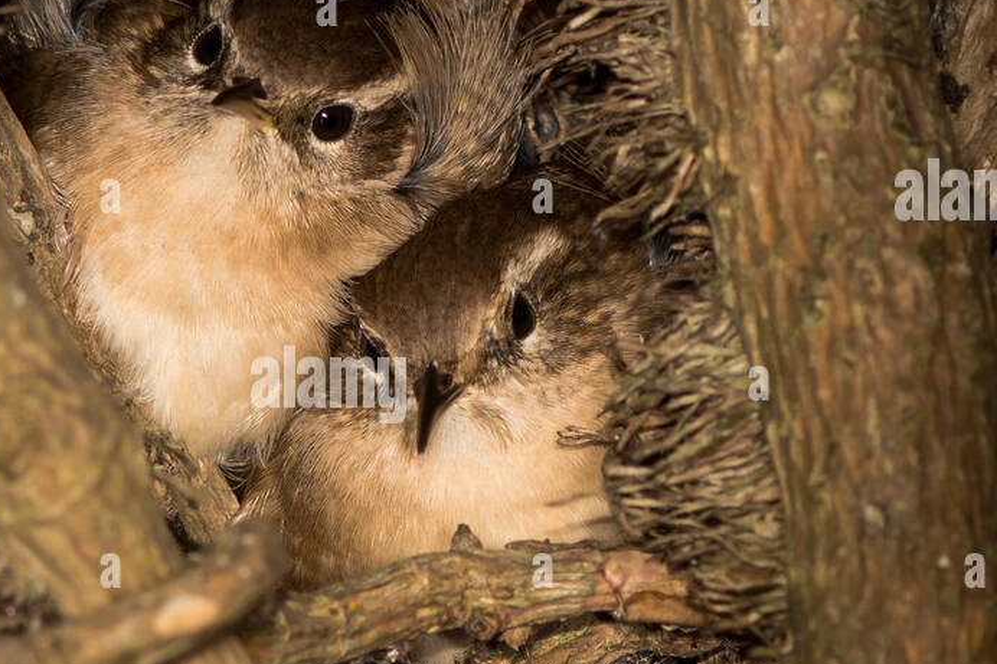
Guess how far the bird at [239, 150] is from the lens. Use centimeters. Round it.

Approx. 20cm.

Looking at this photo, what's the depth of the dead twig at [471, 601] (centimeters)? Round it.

Approx. 17cm.

